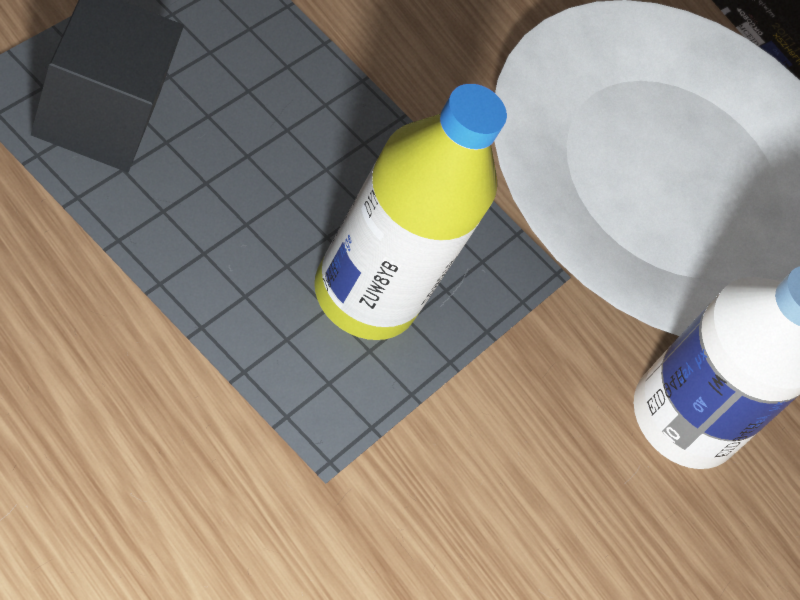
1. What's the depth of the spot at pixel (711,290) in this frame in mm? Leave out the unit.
1067
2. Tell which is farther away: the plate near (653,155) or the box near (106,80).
plate
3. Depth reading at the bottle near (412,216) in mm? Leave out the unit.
879
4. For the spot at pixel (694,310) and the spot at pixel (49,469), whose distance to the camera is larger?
spot at pixel (694,310)
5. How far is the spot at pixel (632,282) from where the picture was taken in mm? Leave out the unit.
1044
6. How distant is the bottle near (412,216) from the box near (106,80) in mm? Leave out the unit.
183
